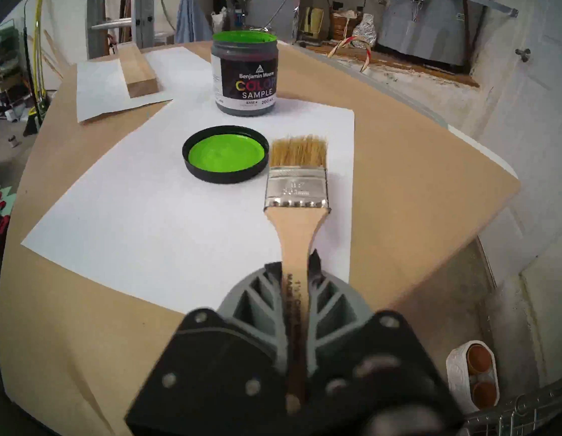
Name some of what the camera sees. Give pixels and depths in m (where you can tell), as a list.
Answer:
- brush [296, 187]: 0.134 m
- paint [244, 36]

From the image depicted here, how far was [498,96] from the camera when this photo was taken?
1.019m

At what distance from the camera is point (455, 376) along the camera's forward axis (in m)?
0.691

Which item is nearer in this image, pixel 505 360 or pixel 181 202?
pixel 181 202

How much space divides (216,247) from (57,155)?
198 millimetres

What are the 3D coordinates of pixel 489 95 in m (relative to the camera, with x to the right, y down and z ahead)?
(1.150, -0.665, 1.094)

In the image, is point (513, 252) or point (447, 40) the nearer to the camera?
point (513, 252)

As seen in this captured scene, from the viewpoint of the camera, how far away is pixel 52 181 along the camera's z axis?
0.180 m

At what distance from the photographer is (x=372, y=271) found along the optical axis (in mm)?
147

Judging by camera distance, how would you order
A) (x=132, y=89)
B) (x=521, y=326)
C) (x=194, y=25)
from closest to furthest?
(x=132, y=89)
(x=521, y=326)
(x=194, y=25)

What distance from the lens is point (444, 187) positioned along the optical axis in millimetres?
206

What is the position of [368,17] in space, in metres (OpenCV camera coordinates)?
(0.549, -1.270, 1.318)

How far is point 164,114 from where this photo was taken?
0.259 m

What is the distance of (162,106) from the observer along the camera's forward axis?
274 mm

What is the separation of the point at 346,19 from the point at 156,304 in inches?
71.77

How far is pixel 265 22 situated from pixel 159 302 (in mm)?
1773

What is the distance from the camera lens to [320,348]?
69 mm

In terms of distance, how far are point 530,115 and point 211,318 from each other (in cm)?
139.7
